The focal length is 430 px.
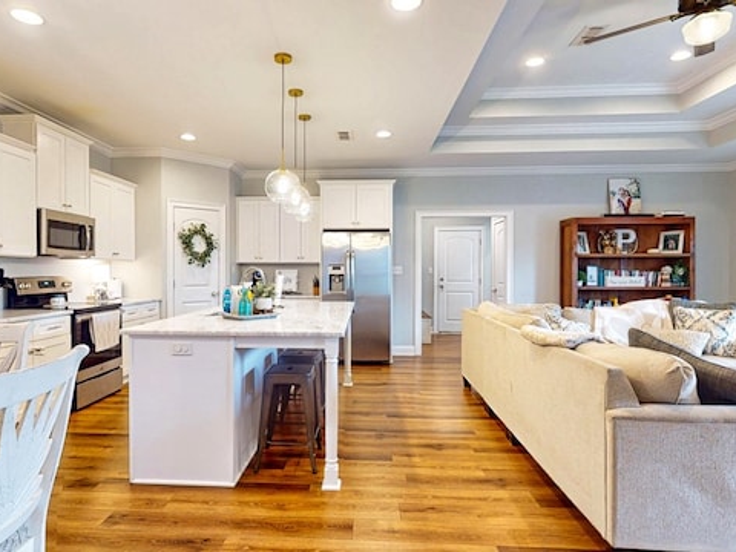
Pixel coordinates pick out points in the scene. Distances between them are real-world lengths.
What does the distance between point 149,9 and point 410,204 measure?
4.04 m

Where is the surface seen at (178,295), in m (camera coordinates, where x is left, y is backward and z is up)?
(2.30, -5.08, -0.23)

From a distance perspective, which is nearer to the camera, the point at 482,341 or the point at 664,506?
the point at 664,506

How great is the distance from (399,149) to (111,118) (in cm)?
295

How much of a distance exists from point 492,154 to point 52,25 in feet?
13.9

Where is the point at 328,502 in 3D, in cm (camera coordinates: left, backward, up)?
(21, -222, -116)

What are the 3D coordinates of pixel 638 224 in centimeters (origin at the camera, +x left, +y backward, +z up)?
(-329, -559, 63)

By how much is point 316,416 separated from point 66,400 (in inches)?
77.2

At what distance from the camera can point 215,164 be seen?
5.35 meters

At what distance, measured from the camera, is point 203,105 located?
142 inches

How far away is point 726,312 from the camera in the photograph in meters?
3.64

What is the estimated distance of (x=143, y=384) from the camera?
230 centimetres

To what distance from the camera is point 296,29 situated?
253 centimetres

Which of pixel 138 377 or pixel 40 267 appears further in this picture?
pixel 40 267

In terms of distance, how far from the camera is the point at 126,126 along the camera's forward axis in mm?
4095

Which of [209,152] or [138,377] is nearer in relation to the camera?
[138,377]

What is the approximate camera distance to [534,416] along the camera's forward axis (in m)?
2.55

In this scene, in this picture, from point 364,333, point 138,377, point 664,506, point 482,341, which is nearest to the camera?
point 664,506

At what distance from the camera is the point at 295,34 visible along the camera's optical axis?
2580 mm

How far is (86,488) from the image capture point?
7.39ft

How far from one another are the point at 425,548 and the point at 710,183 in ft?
20.1

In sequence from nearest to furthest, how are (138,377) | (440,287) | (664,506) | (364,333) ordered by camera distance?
(664,506)
(138,377)
(364,333)
(440,287)

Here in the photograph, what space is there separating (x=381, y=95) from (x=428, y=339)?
14.2 ft
